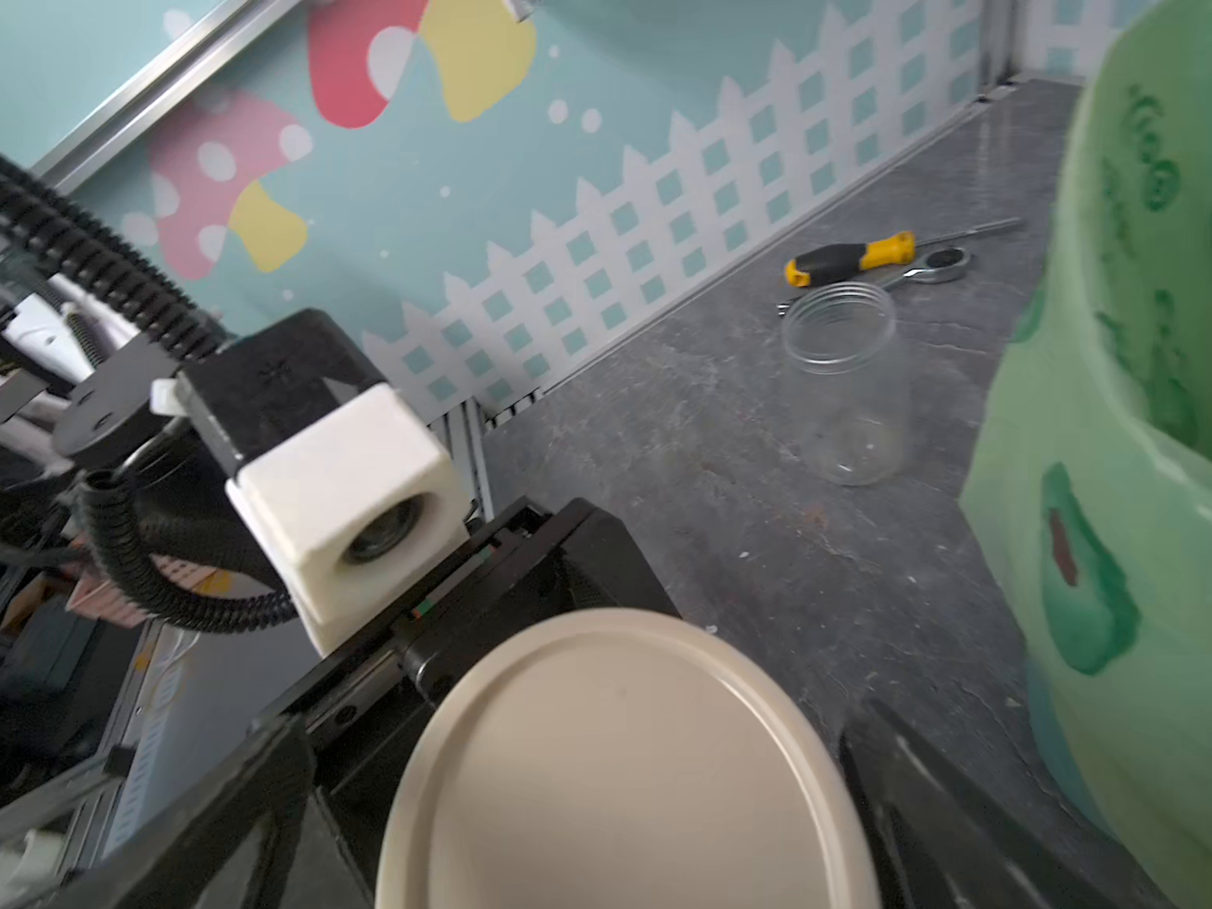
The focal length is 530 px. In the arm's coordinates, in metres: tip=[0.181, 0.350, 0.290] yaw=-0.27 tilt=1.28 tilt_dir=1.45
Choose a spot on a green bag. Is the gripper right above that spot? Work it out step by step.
Green bag: pixel (1145, 297)
Going straight down, the gripper lands at: (567, 758)
Offset right in the image ≈ 0.172 m
Offset up in the image ≈ 0.122 m
Image right, in the arm's axes = (cos(yaw), sin(yaw)) = (cos(-0.27), sin(-0.27)) = (0.964, -0.267)
Image up, in the arm's axes = (-sin(yaw), cos(yaw)) = (0.267, 0.964)
Move = offset right · image right + offset up · image up = 0.172 · (0.964, -0.267) + 0.122 · (0.267, 0.964) = (0.198, 0.072) m
Goal = tip + move = (0.181, 0.350) + (0.198, 0.072) = (0.379, 0.422) m
Length of the move = √(0.198² + 0.072²) = 0.211 m
Lined up (within 0.02 m)? 0.211 ≥ 0.02, so no
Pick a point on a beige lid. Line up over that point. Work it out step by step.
Beige lid: pixel (620, 801)
Going straight down, the gripper lands at: (567, 758)
Offset right in the image ≈ 0.008 m
Offset up in the image ≈ -0.006 m
Image right, in the arm's axes = (cos(yaw), sin(yaw)) = (cos(-0.27), sin(-0.27)) = (0.964, -0.267)
Image up, in the arm's axes = (-sin(yaw), cos(yaw)) = (0.267, 0.964)
Move = offset right · image right + offset up · image up = 0.008 · (0.964, -0.267) + (-0.006) · (0.267, 0.964) = (0.006, -0.008) m
Goal = tip + move = (0.181, 0.350) + (0.006, -0.008) = (0.187, 0.342) m
Length of the move = √(0.006² + (-0.008)²) = 0.010 m
Already lined up (within 0.02 m)? 0.010 < 0.02, so yes
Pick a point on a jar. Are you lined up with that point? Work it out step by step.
Jar: pixel (846, 391)
Going straight down, the gripper lands at: (567, 758)
Offset right in the image ≈ 0.108 m
Offset up in the image ≈ 0.228 m
Image right, in the arm's axes = (cos(yaw), sin(yaw)) = (cos(-0.27), sin(-0.27)) = (0.964, -0.267)
Image up, in the arm's axes = (-sin(yaw), cos(yaw)) = (0.267, 0.964)
Move = offset right · image right + offset up · image up = 0.108 · (0.964, -0.267) + 0.228 · (0.267, 0.964) = (0.165, 0.191) m
Goal = tip + move = (0.181, 0.350) + (0.165, 0.191) = (0.346, 0.541) m
Length of the move = √(0.165² + 0.191²) = 0.252 m
Lined up (within 0.02 m)? 0.252 ≥ 0.02, so no
